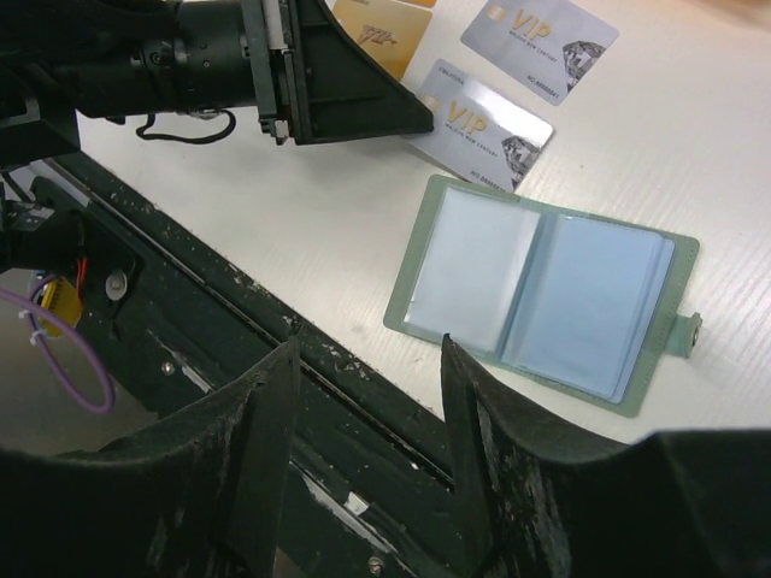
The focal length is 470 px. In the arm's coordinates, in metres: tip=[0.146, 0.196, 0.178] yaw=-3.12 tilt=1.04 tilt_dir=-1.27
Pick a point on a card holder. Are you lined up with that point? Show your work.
Card holder: pixel (563, 298)
Where the gripper would land if it went straight down: (488, 345)
Error right in the image ≈ 0.045 m
Error up in the image ≈ 0.028 m
Image right, in the arm's axes = (cos(yaw), sin(yaw)) = (cos(-3.12), sin(-3.12)) = (-1.000, -0.022)
Image up, in the arm's axes = (-sin(yaw), cos(yaw)) = (0.022, -1.000)
Move = error right × image right + error up × image up = 0.045 × (-1.000, -0.022) + 0.028 × (0.022, -1.000) = (-0.044, -0.029) m
Target = tip + move = (0.146, 0.196) + (-0.044, -0.029) = (0.102, 0.167) m
Distance to move = √((-0.044)² + (-0.029)²) = 0.053 m
Lined up (within 0.02 m)? 0.053 ≥ 0.02, so no
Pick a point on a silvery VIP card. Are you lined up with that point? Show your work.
Silvery VIP card: pixel (547, 42)
Where the gripper would land if it went straight down: (488, 345)
Error right in the image ≈ 0.043 m
Error up in the image ≈ 0.189 m
Image right, in the arm's axes = (cos(yaw), sin(yaw)) = (cos(-3.12), sin(-3.12)) = (-1.000, -0.022)
Image up, in the arm's axes = (-sin(yaw), cos(yaw)) = (0.022, -1.000)
Move = error right × image right + error up × image up = 0.043 × (-1.000, -0.022) + 0.189 × (0.022, -1.000) = (-0.039, -0.190) m
Target = tip + move = (0.146, 0.196) + (-0.039, -0.190) = (0.107, 0.006) m
Distance to move = √((-0.039)² + (-0.190)²) = 0.194 m
Lined up (within 0.02 m)? 0.194 ≥ 0.02, so no
